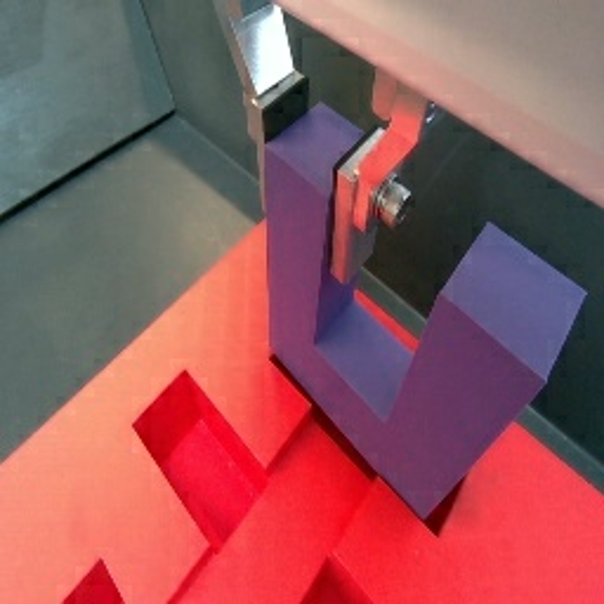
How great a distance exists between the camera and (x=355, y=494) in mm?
178

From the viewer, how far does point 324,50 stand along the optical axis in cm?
27.5

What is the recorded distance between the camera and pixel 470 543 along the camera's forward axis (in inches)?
6.23

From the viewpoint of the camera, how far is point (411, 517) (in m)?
0.164

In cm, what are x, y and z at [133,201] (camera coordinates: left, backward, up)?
(15.2, -34.5, 7.1)

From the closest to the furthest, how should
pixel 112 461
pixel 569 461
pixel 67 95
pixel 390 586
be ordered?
1. pixel 390 586
2. pixel 112 461
3. pixel 569 461
4. pixel 67 95

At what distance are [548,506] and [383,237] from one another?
16.9cm

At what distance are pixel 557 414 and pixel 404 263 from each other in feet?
0.410

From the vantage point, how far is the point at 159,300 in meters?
0.289

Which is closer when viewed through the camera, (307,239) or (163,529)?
(307,239)

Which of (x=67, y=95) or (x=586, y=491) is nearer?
(x=586, y=491)

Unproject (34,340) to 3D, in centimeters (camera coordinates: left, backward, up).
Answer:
(19.4, -27.0, -2.2)

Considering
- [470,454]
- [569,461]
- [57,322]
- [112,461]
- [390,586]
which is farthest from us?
[57,322]

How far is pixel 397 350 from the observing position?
0.572ft

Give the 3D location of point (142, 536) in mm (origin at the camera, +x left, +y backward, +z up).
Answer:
(66, -159, -77)

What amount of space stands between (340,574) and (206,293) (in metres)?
0.136

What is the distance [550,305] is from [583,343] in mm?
156

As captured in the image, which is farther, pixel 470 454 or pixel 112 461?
pixel 112 461

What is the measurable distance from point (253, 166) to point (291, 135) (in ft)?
0.764

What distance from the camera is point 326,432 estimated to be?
7.73 inches

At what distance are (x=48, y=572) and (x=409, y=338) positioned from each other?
0.622ft

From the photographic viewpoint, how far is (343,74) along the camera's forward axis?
0.271 m

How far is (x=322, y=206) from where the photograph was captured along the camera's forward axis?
124mm
